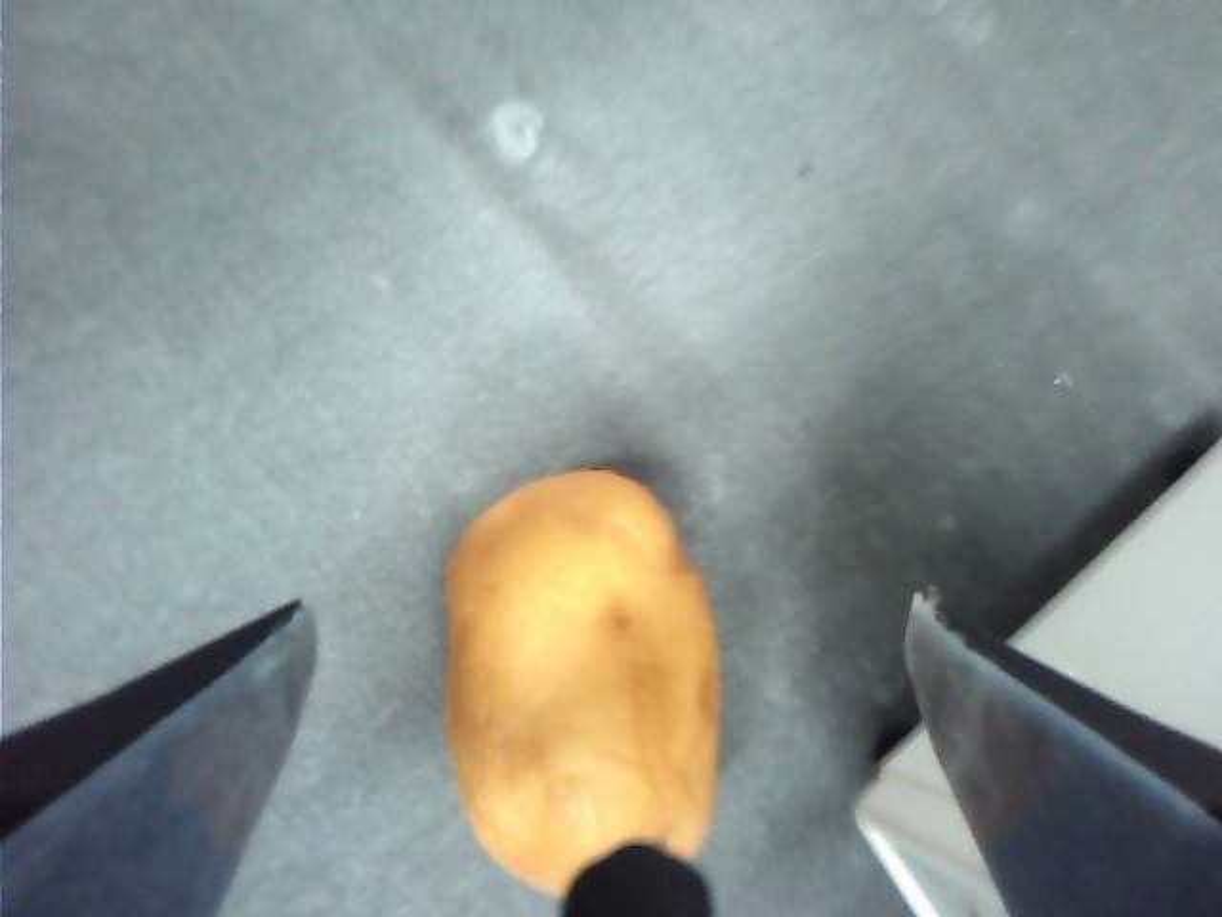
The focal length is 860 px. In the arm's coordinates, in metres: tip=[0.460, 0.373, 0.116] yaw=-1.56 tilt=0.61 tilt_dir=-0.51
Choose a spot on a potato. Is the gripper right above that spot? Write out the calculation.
Potato: pixel (583, 698)
Going straight down, the gripper lands at: (559, 612)
Error right in the picture ≈ 0.004 m
Error up in the picture ≈ -0.015 m
Picture right, in the arm's axes = (cos(yaw), sin(yaw)) = (cos(-1.56), sin(-1.56)) = (0.011, -1.000)
Picture up, in the arm's axes = (-sin(yaw), cos(yaw)) = (1.000, 0.011)
Move = error right * picture right + error up * picture up = 0.004 * (0.011, -1.000) + (-0.015) * (1.000, 0.011) = (-0.015, -0.004) m
Target = tip + move = (0.460, 0.373) + (-0.015, -0.004) = (0.445, 0.369) m
Length of the move = sqrt((-0.015)^2 + (-0.004)^2) = 0.016 m
Lined up (within 0.02 m)? 0.016 < 0.02, so yes
